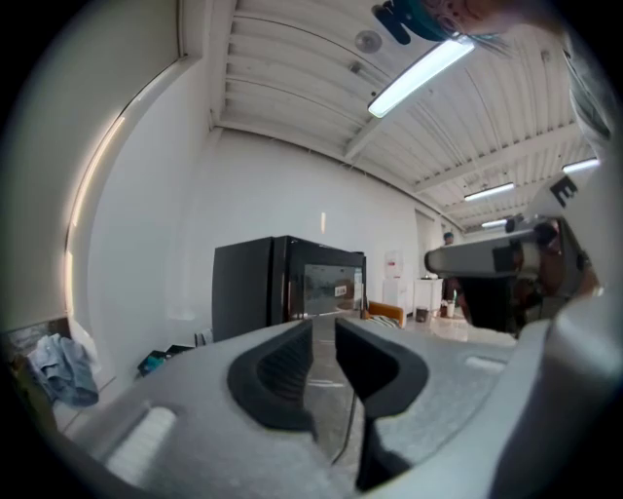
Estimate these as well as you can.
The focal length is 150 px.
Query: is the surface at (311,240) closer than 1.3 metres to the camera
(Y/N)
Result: N.
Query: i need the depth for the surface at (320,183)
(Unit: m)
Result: 1.955 metres.
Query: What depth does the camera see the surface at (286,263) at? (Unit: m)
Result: 0.229 metres.
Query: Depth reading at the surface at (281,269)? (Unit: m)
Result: 0.229 metres.
